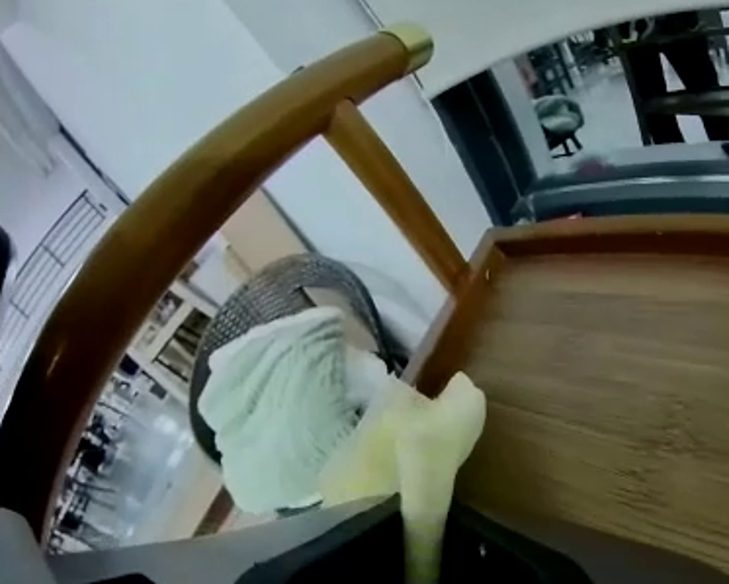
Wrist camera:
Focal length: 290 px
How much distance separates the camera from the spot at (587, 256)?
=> 12.1 cm.
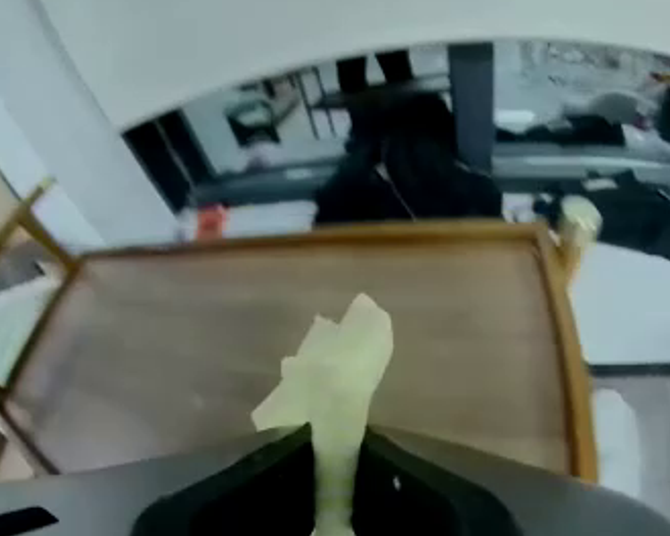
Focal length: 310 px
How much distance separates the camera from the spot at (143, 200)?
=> 85.2 cm.
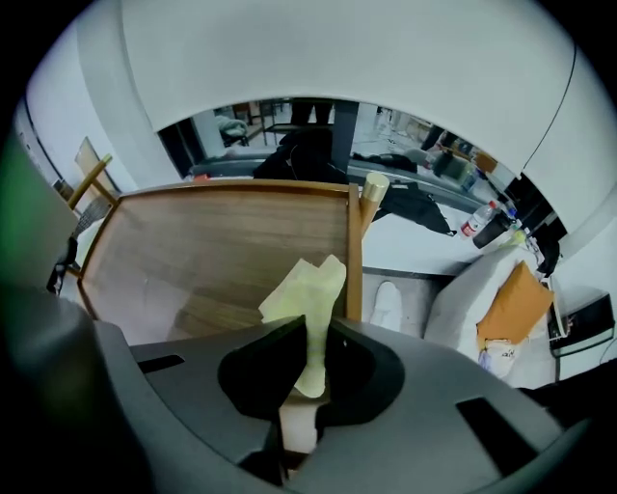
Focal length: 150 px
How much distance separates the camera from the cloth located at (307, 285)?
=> 12.6 cm.
